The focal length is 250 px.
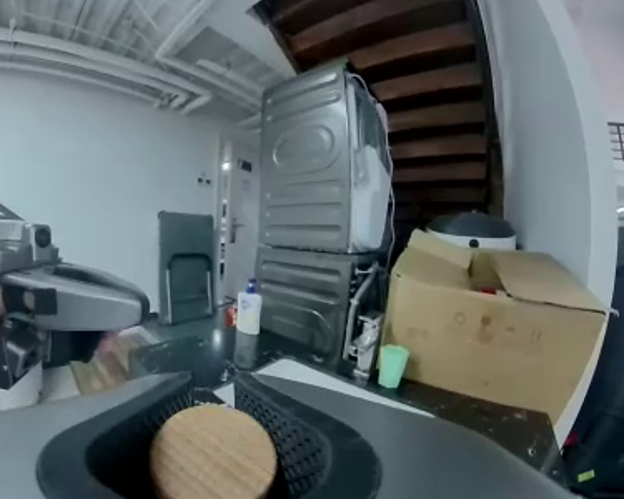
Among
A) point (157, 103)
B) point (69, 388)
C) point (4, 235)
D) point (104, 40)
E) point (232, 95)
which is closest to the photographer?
point (4, 235)

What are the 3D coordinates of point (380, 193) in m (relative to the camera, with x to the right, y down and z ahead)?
(0.320, -0.252, 1.201)

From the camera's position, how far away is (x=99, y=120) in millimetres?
1491

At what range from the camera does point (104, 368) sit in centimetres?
140.1

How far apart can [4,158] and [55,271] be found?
221.3 centimetres

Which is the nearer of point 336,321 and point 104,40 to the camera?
point 336,321

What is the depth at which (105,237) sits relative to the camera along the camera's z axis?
5.384ft

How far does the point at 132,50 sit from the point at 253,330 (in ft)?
8.194

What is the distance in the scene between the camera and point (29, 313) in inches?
3.72

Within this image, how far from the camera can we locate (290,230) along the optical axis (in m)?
1.188

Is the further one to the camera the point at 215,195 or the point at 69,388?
the point at 215,195

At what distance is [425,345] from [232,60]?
2578 mm

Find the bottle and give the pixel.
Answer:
[213, 468]

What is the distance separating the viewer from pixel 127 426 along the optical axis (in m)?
0.050

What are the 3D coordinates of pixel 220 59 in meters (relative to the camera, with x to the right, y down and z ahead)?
(-0.719, -1.789, 1.902)

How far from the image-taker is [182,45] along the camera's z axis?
1.423 meters

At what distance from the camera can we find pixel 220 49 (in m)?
1.772

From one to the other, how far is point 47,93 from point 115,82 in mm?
611
